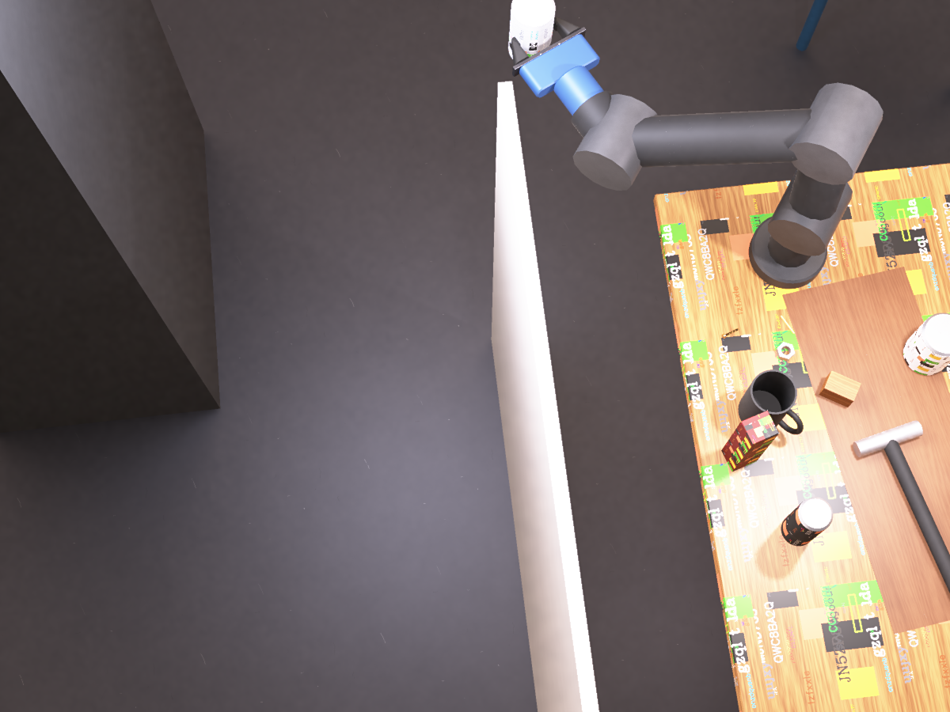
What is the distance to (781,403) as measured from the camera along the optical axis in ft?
7.450

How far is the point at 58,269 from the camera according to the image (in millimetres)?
2215

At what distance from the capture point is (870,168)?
321.4 centimetres

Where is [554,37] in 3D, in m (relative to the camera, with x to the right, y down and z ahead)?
(0.191, -0.764, 3.323)

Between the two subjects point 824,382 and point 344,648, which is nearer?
point 824,382

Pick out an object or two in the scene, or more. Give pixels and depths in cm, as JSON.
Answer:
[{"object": "block", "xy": [840, 388], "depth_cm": 225.4}]

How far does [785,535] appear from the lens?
2199 millimetres

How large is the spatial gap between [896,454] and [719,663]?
812mm

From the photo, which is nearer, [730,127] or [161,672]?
[730,127]

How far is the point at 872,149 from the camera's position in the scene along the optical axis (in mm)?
3229

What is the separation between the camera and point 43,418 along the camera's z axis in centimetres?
295.5

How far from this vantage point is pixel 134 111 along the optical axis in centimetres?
242.8

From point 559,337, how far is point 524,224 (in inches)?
46.45

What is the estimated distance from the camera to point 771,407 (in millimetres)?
2281

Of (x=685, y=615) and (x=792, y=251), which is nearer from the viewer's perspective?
(x=792, y=251)

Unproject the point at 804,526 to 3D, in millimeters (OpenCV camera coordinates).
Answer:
(498, 258, 2092)

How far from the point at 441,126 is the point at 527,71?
117.2 centimetres

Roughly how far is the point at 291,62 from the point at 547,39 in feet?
4.337
